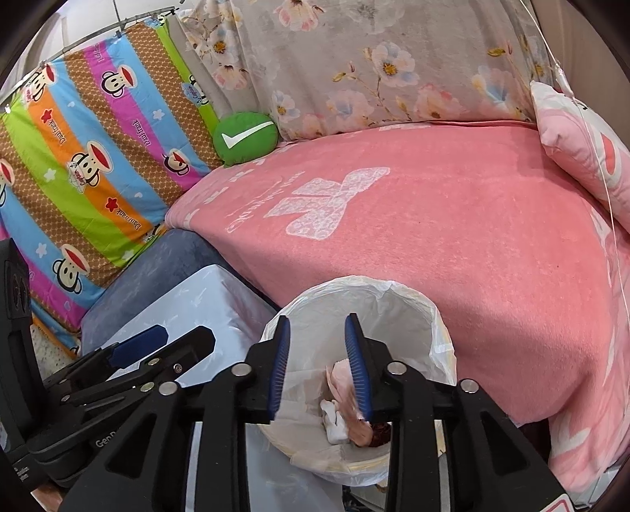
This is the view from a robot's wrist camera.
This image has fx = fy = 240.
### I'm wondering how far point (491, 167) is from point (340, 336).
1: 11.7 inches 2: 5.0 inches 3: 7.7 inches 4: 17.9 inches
4: 17.9 inches

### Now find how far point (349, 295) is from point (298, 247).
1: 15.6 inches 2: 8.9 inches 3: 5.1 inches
3: 5.1 inches

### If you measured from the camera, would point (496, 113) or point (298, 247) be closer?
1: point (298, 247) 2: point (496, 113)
1: point (298, 247)

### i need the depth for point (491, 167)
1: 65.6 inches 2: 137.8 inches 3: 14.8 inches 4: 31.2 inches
3: 14.8 inches

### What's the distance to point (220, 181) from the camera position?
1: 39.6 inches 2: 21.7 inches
1: 39.6 inches

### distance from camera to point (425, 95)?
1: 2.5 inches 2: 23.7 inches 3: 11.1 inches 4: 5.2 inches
2: 23.7 inches

